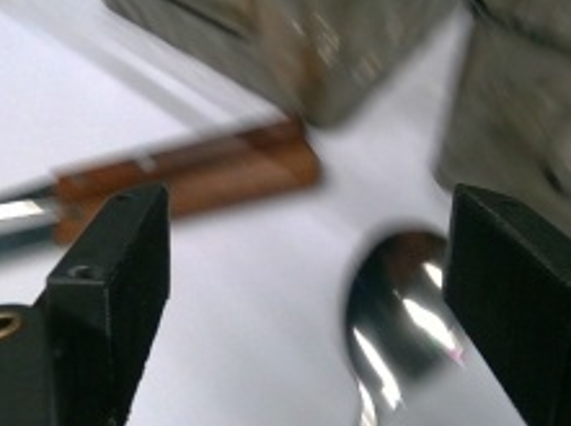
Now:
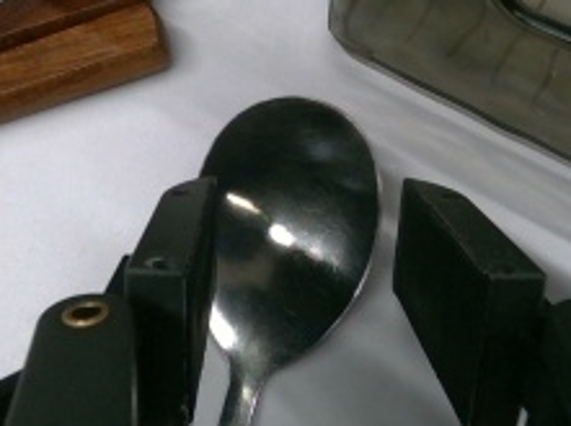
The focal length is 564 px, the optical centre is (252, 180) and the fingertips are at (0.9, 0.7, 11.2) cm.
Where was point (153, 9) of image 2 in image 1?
[308, 145]
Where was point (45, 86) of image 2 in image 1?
[238, 193]
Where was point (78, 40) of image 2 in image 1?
[261, 164]
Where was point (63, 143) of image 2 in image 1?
[247, 233]
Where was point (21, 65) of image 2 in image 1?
[223, 179]
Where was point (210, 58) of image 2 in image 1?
[348, 183]
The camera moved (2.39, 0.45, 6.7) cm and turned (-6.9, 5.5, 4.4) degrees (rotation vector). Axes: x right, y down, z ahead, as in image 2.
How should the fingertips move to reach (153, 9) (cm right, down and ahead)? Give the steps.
Same point in image 1: (308, 145)
Lens distortion: small
Corrected for the turn = (308, 145) rotated by (6.9, -5.5, -4.4) degrees = (249, 74)
Shift in x = 249 - 153 = 96 px
Pixels from centre = 249 - 252 = -3 px
Depth = (focal length × move right - pixels from centre × move ahead) / shift = (564 × 2.39 - (-3) × 6.7) / 96 = (1347.96 - (-20.1)) / 96 = 1368.06 / 96 = 14.3 cm
Right of the camera = (x - centre x) × depth / focal length = (153 - 252) × 14.3 / 564 = -2.5 cm
Down from the camera = (y - centre y) × depth / focal length = (9 - 180) × 14.3 / 564 = -4.3 cm
Offset = (right, down, depth) - fingertips = (-2.5, -4.3, 14.3) - (0.9, 0.7, 11.2) = (-3.4, -5.0, 3.1) cm
Would closing now pinch that exact spot? no
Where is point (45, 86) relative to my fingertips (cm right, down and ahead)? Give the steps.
Same point in image 1: (238, 193)
Lens distortion: small
Corrected for the turn = (238, 193) rotated by (6.9, -5.5, -4.4) degrees = (182, 128)
Shift in x = 182 - 45 = 137 px
Pixels from centre = 182 - 252 = -70 px
Depth = (focal length × move right - pixels from centre × move ahead) / shift = (564 × 2.39 - (-70) × 6.7) / 137 = (1347.96 - (-469)) / 137 = 1816.96 / 137 = 13.3 cm
Right of the camera = (x - centre x) × depth / focal length = (45 - 252) × 13.3 / 564 = -4.9 cm
Down from the camera = (y - centre y) × depth / focal length = (86 - 180) × 13.3 / 564 = -2.2 cm
Offset = (right, down, depth) - fingertips = (-4.9, -2.2, 13.3) - (0.9, 0.7, 11.2) = (-5.8, -2.9, 2.1) cm
Would closing now pinch that exact spot? no
